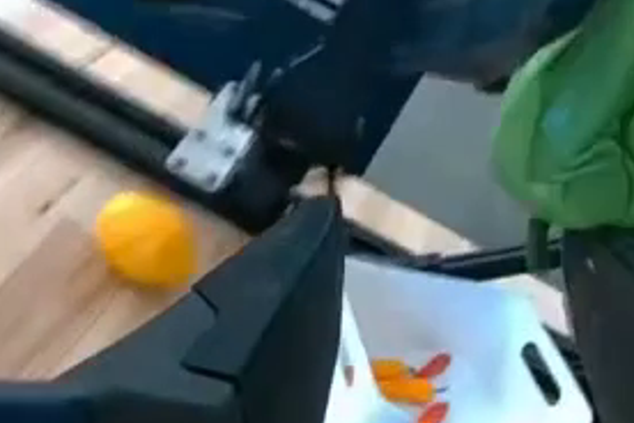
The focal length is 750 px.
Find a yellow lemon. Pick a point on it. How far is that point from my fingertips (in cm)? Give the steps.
Where the fingertips would meet: pixel (464, 235), depth ≈ 11.0 cm
Yellow lemon: pixel (143, 224), depth ≈ 52.2 cm
Forward = object depth - fingertip depth = 52.2 - 11.0 = 41.2 cm
Right of the fingertips ≈ -18.7 cm
Down from the fingertips ≈ 6.4 cm
Distance = sqrt(forward^2 + right^2 + down^2) = sqrt(41.2^2 + (-18.7)^2 + 6.4^2) = 45.7 cm
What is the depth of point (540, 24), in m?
0.091
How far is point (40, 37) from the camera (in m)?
0.712
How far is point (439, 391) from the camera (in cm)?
59.0
